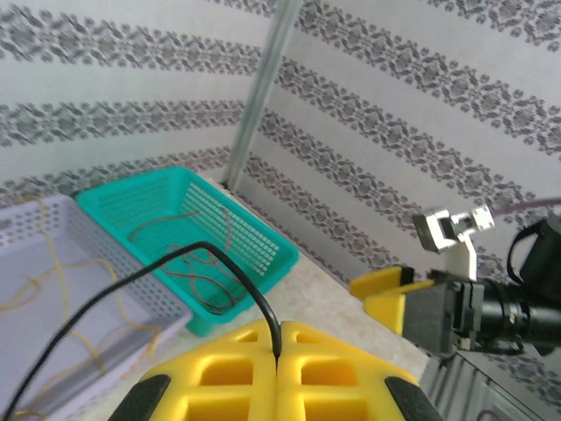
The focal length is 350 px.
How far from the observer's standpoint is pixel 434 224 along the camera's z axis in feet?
1.073

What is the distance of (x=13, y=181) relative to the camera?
0.569 metres

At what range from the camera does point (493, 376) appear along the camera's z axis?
2.386 feet

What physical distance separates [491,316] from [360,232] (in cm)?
52.8

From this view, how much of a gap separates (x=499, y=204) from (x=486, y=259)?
0.114m

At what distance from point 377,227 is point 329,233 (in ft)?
0.432

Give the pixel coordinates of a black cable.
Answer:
(202, 245)

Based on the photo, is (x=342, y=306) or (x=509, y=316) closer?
(x=509, y=316)

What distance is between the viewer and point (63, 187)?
0.645 metres

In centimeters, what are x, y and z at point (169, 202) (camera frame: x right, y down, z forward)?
(-23.9, -2.6, 78.5)

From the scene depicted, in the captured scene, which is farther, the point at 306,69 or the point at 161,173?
the point at 306,69

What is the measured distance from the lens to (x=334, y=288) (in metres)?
0.793

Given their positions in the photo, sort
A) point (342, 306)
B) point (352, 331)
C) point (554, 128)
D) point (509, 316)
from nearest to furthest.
point (509, 316)
point (554, 128)
point (352, 331)
point (342, 306)

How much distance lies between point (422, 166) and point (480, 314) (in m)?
0.475

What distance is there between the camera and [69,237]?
2.079 feet

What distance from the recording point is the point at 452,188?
26.92 inches

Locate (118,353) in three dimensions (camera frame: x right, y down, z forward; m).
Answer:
(-0.230, 0.207, 0.504)

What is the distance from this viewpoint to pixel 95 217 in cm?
56.6
